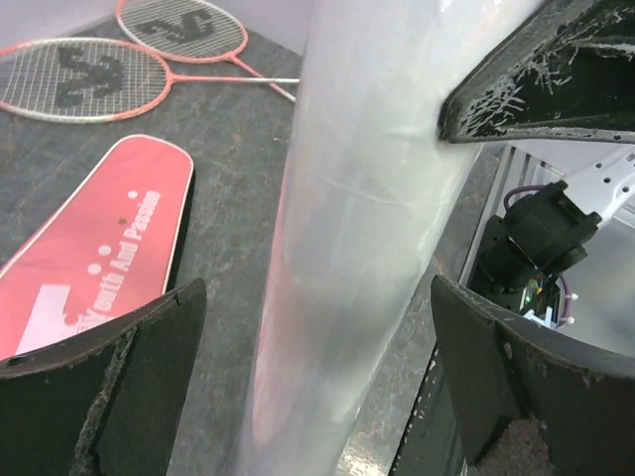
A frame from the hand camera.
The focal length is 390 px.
Quick check: fingertips to the white tube, along the approach axis, how far in cm?
Answer: 0.5
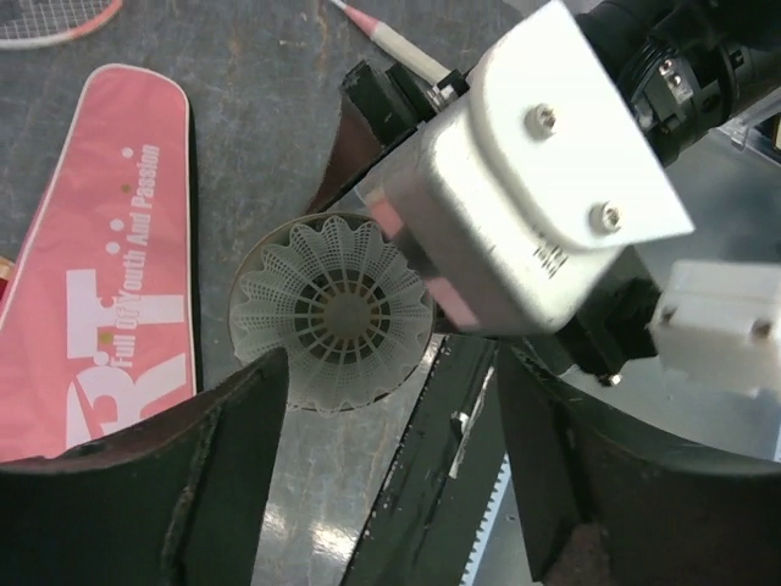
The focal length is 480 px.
Quick check: fingertips to the pink SPORT bag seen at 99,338, along the approach axis, how far in cm?
Answer: 17.2
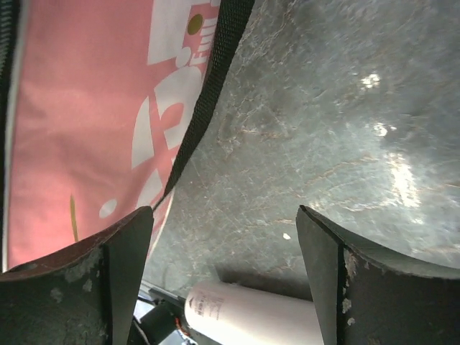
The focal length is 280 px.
Quick check: fingertips to the black strap seen at 235,11, along the approach axis, how far in cm?
Answer: 12.5
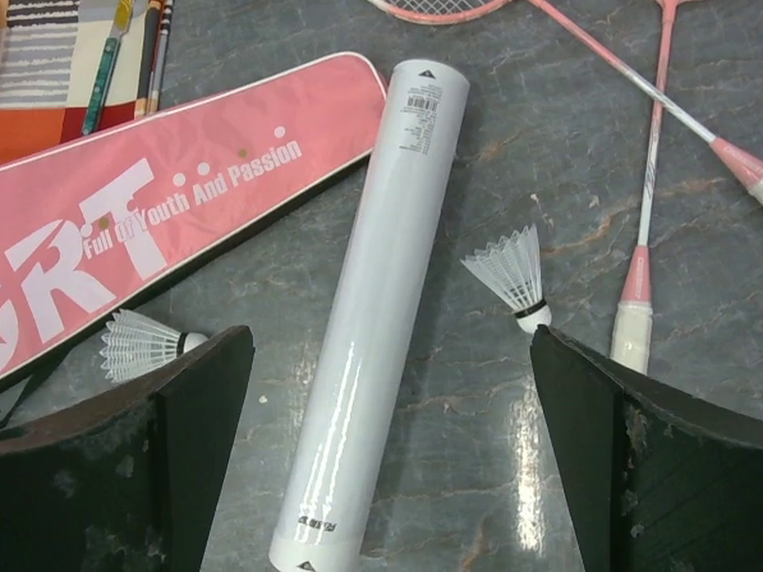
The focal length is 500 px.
Quick check: fingertips to the white tube seen at 350,406, along the approach axis, how far in cm?
Answer: 7.5
